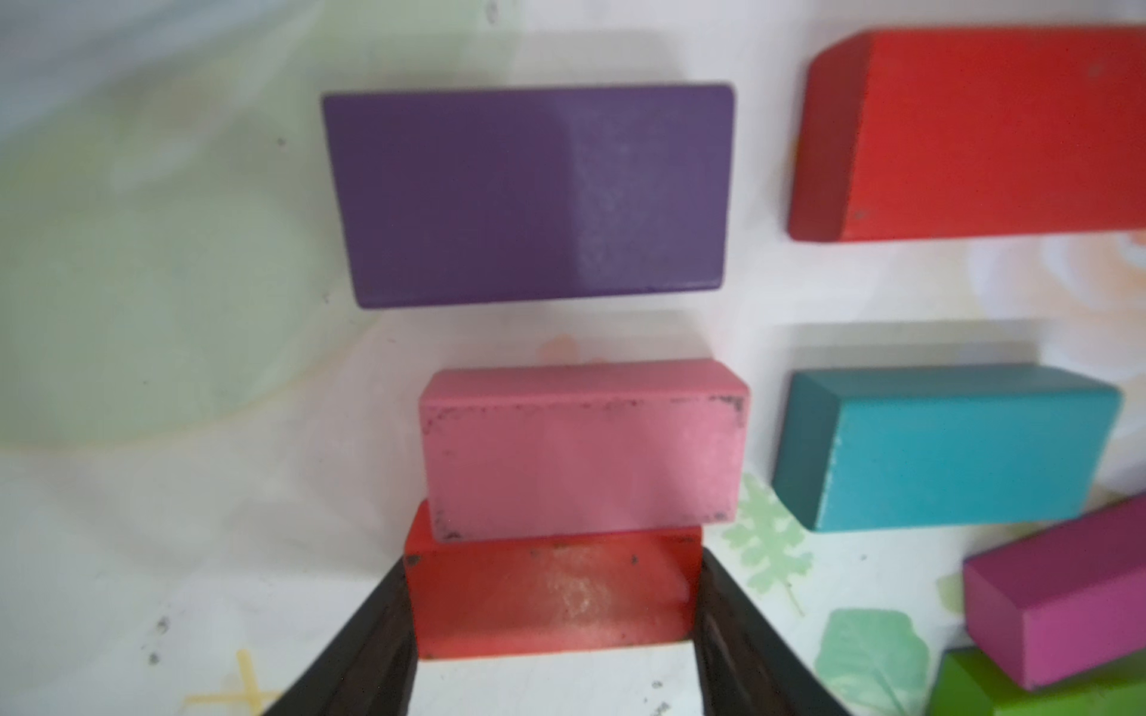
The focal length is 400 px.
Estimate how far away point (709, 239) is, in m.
0.065
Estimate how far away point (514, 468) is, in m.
0.073
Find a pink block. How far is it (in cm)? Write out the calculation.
Pixel: (563, 448)
Edges: (425, 456), (744, 443)
Apparent size = √((744 - 425)² + (456 - 443)²) = 319 px
Real size ≈ 5.9 cm
Depth = focal length × real size / apparent size = 400 × 5.9 / 319 = 7.4 cm
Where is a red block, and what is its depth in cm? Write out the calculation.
Pixel: (503, 598)
Edges: (407, 578), (695, 605)
Apparent size = √((695 - 407)² + (605 - 578)²) = 289 px
Real size ≈ 6.0 cm
Depth = focal length × real size / apparent size = 400 × 6.0 / 289 = 8.3 cm
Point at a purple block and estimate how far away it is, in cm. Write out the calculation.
Pixel: (511, 195)
Edges: (338, 201), (728, 190)
Apparent size = √((728 - 338)² + (201 - 190)²) = 390 px
Real size ≈ 5.9 cm
Depth = focal length × real size / apparent size = 400 × 5.9 / 390 = 6.1 cm
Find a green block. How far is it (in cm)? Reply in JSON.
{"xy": [976, 690], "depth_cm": 11.1}
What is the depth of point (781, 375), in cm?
8.8
